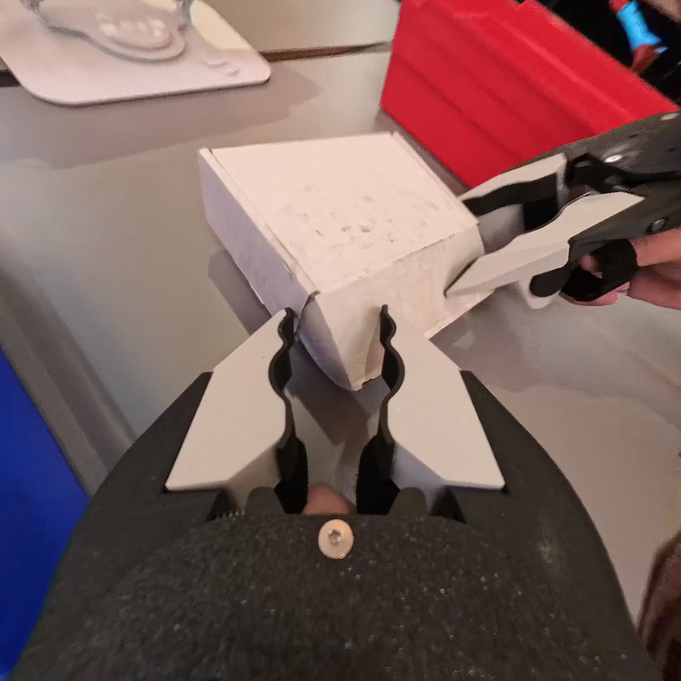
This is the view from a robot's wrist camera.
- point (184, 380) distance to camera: 0.170 m.
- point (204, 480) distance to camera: 0.062 m.
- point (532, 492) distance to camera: 0.061 m.
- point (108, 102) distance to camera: 0.246 m.
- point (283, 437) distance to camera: 0.072 m.
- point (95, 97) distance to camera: 0.240 m.
